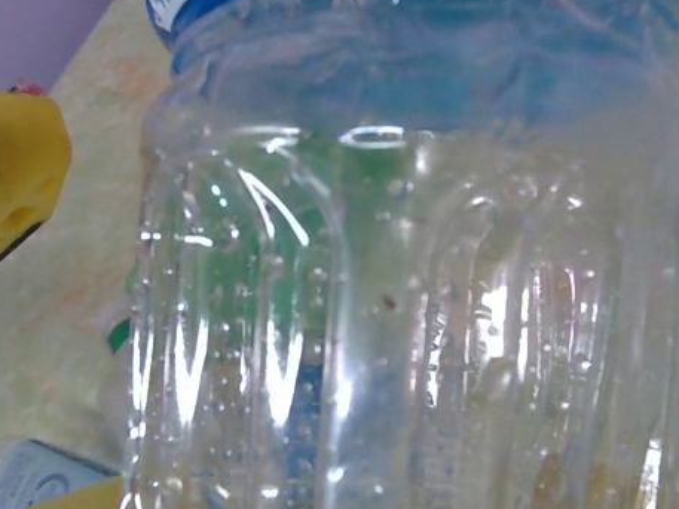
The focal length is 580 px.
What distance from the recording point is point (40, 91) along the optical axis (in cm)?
74.0

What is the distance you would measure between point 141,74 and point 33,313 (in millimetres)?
264

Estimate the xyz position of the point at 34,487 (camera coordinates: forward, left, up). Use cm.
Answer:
(30.7, 16.2, -12.4)

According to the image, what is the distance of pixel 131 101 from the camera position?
580 millimetres

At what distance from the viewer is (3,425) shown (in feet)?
1.42

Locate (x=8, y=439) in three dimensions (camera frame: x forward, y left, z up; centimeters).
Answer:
(42.2, 24.2, -13.6)

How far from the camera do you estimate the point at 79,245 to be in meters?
0.50

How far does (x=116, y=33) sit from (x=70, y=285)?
0.34 meters

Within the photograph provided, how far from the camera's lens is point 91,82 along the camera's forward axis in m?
0.64

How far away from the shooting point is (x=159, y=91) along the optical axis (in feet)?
1.85

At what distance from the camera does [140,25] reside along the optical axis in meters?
0.66

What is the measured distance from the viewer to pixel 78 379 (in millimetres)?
419

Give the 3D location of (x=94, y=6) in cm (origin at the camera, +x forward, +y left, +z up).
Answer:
(77.6, 32.6, 33.0)

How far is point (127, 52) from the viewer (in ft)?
2.09
